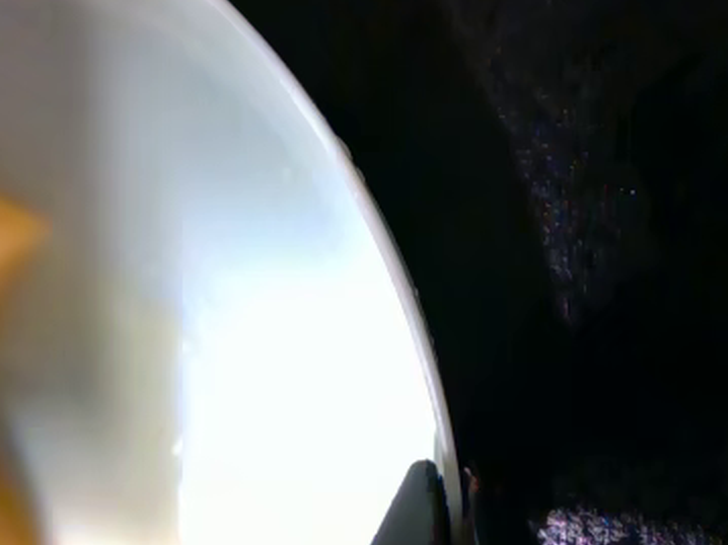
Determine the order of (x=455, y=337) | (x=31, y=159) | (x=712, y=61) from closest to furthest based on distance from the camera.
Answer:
1. (x=712, y=61)
2. (x=455, y=337)
3. (x=31, y=159)

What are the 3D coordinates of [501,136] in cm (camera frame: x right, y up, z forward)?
(1.9, 1.9, 8.9)

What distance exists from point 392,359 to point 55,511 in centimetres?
8.1

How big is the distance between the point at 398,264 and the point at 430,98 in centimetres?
2.4

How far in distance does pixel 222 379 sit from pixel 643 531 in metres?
0.07

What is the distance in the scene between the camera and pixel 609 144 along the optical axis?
83 mm

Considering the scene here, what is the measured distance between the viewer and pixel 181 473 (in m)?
0.12

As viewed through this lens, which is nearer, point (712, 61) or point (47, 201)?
point (712, 61)

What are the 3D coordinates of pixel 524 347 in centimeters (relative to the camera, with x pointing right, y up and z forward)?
(2.3, -1.1, 9.2)

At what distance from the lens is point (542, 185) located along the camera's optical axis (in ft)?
0.29

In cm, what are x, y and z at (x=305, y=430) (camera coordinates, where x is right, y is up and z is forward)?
(-0.9, -2.6, 10.9)

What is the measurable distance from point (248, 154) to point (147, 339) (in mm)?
39

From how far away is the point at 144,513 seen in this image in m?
0.13

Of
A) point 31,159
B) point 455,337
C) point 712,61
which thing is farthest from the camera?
point 31,159

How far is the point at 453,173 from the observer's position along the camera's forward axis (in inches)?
3.64

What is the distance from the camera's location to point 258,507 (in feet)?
0.38

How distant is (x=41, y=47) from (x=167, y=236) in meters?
0.04

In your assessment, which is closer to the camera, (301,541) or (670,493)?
(670,493)

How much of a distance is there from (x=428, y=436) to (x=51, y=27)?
93 mm

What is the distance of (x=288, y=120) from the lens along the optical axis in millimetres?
100

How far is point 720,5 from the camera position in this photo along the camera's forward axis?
7.5 cm

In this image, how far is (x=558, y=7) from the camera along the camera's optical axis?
83 mm

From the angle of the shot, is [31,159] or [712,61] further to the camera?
[31,159]
